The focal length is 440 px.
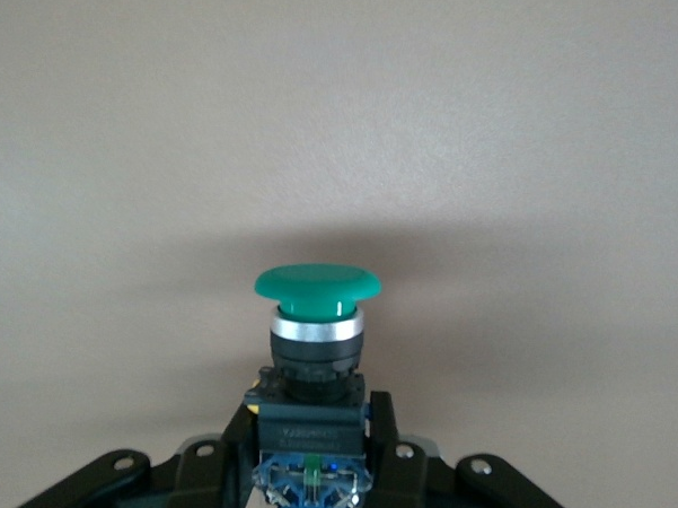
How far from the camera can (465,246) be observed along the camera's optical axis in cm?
22.2

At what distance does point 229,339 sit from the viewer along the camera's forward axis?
0.782ft

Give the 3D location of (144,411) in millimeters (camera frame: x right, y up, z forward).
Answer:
(-110, -89, 248)

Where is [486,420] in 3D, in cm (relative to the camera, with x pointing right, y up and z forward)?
(8.0, -9.0, 23.1)

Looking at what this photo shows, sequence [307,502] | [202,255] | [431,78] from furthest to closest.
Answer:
[202,255], [431,78], [307,502]

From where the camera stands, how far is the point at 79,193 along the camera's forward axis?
0.236 metres

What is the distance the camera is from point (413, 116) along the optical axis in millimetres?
217

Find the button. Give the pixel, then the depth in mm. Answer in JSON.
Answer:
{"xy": [317, 286], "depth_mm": 132}

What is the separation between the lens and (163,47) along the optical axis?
8.78 inches

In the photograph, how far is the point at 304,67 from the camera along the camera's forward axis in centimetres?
21.8

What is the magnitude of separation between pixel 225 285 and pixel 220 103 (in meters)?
0.094

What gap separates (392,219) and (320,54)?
0.292 ft

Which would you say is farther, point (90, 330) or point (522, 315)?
point (90, 330)

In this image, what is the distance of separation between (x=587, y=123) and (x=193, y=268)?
0.213 meters

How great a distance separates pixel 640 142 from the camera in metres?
0.209

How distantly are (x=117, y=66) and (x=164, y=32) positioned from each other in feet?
0.098

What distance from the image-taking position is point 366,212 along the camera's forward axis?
224 millimetres

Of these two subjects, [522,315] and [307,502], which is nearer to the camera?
[307,502]
